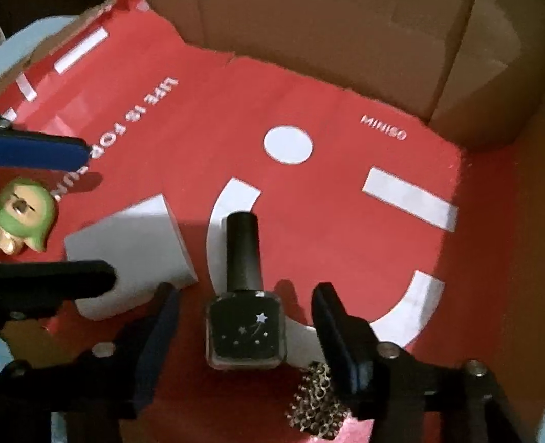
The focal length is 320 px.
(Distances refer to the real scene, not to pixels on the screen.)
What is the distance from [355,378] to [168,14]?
1.027 feet

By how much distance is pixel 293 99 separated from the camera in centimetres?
22.2

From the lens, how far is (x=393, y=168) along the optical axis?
19.5 centimetres

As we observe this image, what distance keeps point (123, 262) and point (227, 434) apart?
0.092m

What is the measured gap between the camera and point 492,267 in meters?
0.142

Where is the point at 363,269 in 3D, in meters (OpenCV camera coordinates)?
(0.049, 0.025, 0.161)

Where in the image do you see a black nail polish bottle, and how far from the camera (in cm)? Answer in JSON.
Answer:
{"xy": [246, 311], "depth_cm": 12.7}

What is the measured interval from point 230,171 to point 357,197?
0.079 m

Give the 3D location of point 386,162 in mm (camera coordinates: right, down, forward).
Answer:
(76, -38, 197)

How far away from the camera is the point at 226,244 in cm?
15.0

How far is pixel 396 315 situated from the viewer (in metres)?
0.148

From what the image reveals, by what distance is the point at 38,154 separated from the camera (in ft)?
0.377

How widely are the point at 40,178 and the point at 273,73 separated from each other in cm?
20.2

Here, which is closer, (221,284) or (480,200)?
(221,284)

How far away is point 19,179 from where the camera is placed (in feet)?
0.464

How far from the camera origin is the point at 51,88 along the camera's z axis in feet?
0.632

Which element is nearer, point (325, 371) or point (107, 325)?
point (325, 371)

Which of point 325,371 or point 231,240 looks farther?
point 231,240
